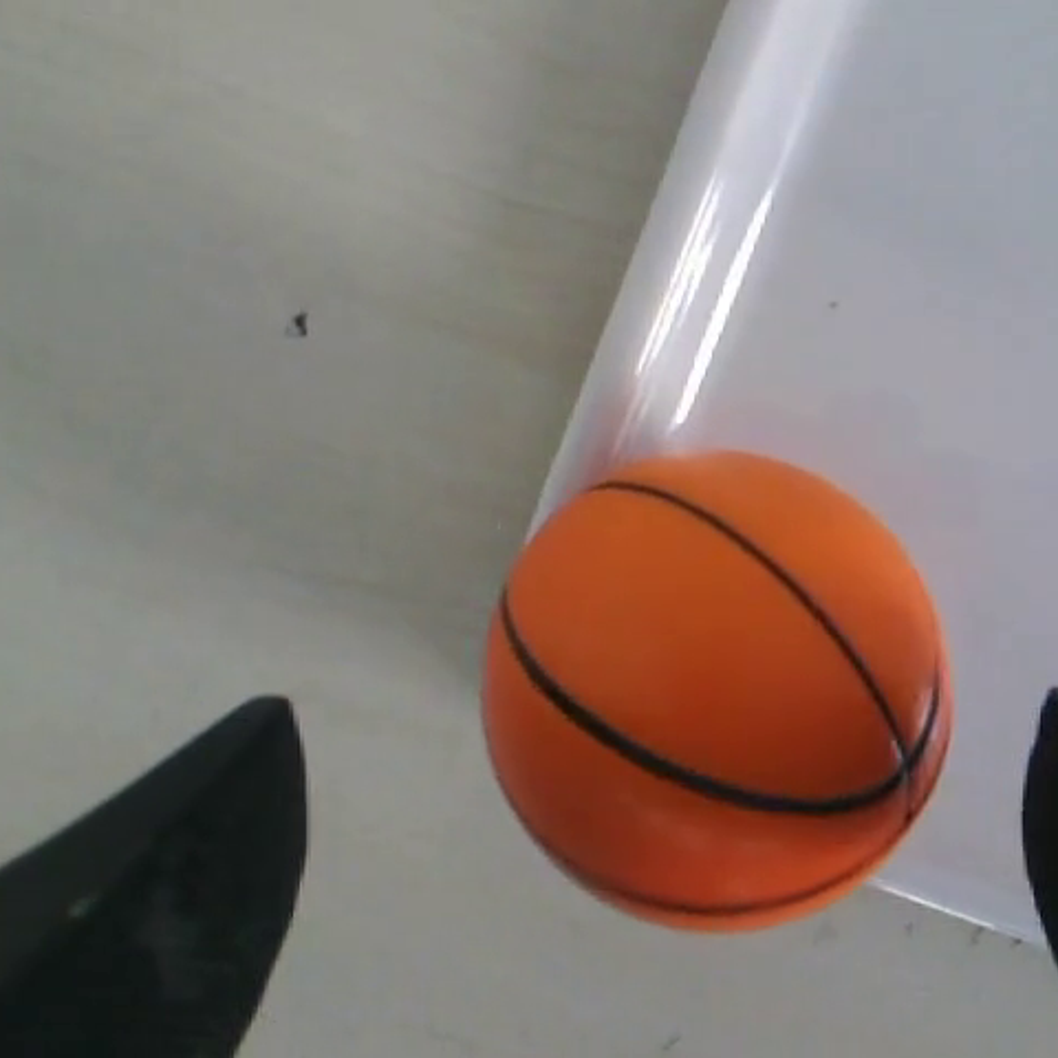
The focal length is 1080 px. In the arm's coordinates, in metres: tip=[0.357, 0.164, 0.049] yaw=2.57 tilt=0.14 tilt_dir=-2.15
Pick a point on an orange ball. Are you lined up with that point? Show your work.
Orange ball: pixel (717, 704)
Spot straight below the gripper: (668, 773)
Offset right in the picture: about 0.006 m
Offset up in the picture: about 0.010 m
Picture right, in the arm's axes = (cos(yaw), sin(yaw)) = (cos(2.57), sin(2.57)) = (-0.841, 0.541)
Picture up, in the arm's axes = (-sin(yaw), cos(yaw)) = (-0.541, -0.841)
Move = offset right * picture right + offset up * picture up = 0.006 * (-0.841, 0.541) + 0.010 * (-0.541, -0.841) = (-0.010, -0.005) m
Goal = tip + move = (0.357, 0.164) + (-0.010, -0.005) = (0.347, 0.159) m
Distance to move = sqrt((-0.010)^2 + (-0.005)^2) = 0.011 m
Lined up (within 0.02 m)? 0.011 < 0.02, so yes
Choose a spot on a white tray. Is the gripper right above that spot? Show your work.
White tray: pixel (1026, 270)
Spot straight below the gripper: (668, 773)
Offset right in the picture: about 0.052 m
Offset up in the picture: about 0.055 m
Picture right, in the arm's axes = (cos(yaw), sin(yaw)) = (cos(2.57), sin(2.57)) = (-0.841, 0.541)
Picture up, in the arm's axes = (-sin(yaw), cos(yaw)) = (-0.541, -0.841)
Move = offset right * picture right + offset up * picture up = 0.052 * (-0.841, 0.541) + 0.055 * (-0.541, -0.841) = (-0.073, -0.018) m
Goal = tip + move = (0.357, 0.164) + (-0.073, -0.018) = (0.284, 0.146) m
Distance to move = sqrt((-0.073)^2 + (-0.018)^2) = 0.075 m
Lined up (within 0.02 m)? 0.075 >= 0.02, so no
